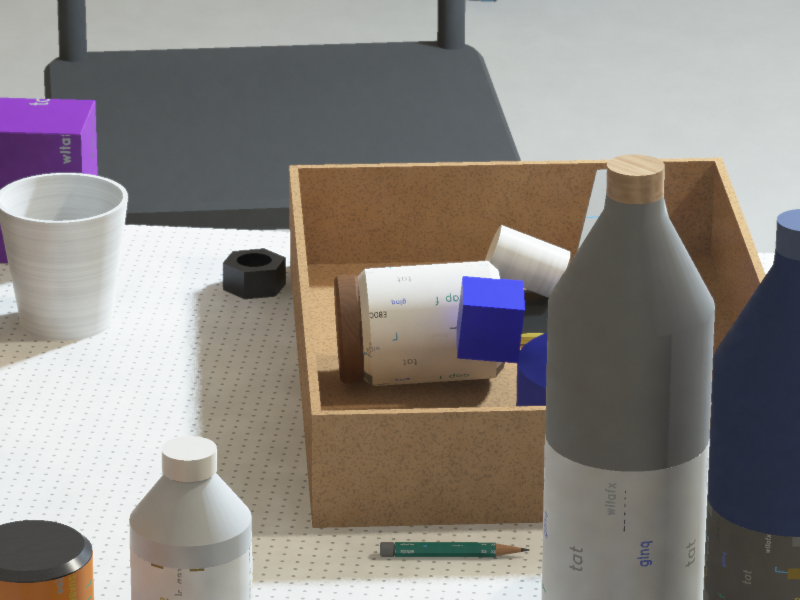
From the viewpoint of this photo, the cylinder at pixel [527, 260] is 2.5 metres away.
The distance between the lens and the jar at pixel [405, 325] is 2.4 metres.
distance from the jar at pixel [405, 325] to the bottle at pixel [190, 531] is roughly 0.4 metres
